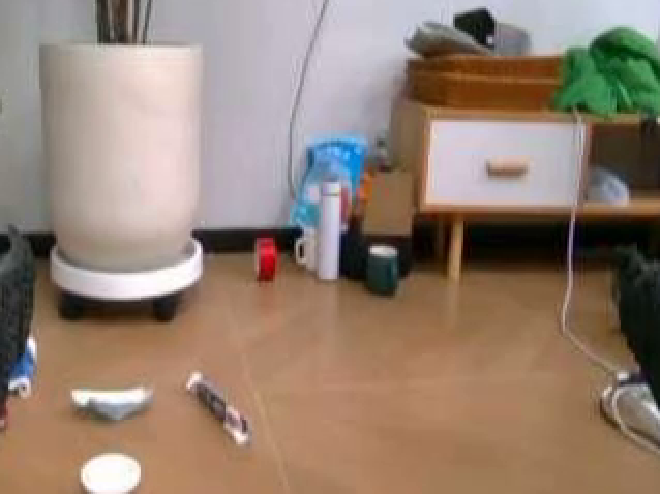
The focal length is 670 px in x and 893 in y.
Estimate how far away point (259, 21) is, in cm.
204.7
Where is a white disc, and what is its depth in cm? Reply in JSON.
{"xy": [112, 476], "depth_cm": 107.1}
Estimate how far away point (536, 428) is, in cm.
125.5
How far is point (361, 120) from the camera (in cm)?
215.0
